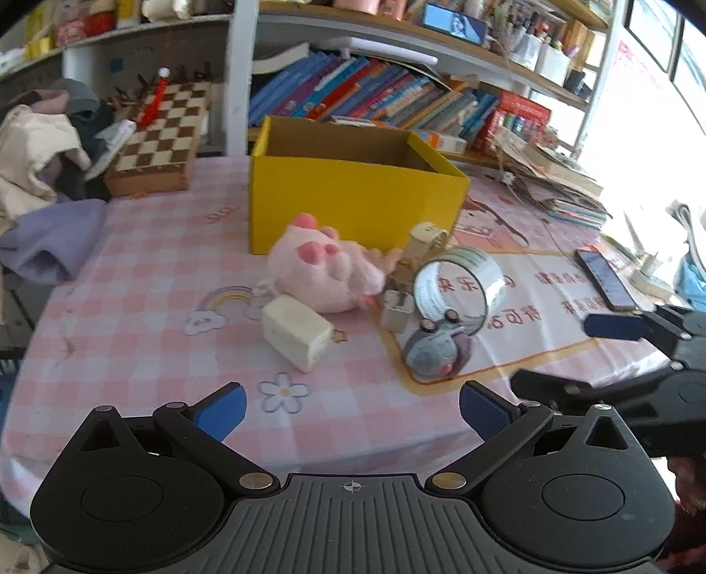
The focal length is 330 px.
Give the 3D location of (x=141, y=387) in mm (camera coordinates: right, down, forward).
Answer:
(-170, 66, 218)

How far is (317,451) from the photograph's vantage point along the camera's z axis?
0.21 meters

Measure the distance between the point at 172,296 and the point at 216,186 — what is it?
0.852ft

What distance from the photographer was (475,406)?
0.12 metres

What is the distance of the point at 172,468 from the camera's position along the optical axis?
58mm

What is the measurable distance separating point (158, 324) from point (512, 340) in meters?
0.36

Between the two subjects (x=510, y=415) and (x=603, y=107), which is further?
(x=603, y=107)

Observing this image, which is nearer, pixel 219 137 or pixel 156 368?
pixel 156 368

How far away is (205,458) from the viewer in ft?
0.22

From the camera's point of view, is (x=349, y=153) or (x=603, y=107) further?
(x=603, y=107)

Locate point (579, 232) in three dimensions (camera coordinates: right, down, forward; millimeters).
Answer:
(551, -176, 654)

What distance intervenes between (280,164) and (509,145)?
0.68 meters

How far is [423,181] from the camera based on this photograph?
330 mm

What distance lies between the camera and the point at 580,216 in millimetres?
678

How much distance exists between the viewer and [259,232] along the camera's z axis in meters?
0.34

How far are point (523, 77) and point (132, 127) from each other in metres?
0.90

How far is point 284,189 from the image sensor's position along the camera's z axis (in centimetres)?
31.2

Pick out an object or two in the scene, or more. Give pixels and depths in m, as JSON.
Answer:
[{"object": "chessboard", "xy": [161, 137], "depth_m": 0.431}, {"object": "small white plug adapter", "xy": [397, 311], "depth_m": 0.295}, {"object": "cream clip", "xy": [426, 241], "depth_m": 0.291}, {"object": "phone", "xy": [607, 278], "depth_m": 0.472}, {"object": "white power block", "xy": [296, 334], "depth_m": 0.239}, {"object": "pink plush toy", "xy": [327, 270], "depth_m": 0.267}]
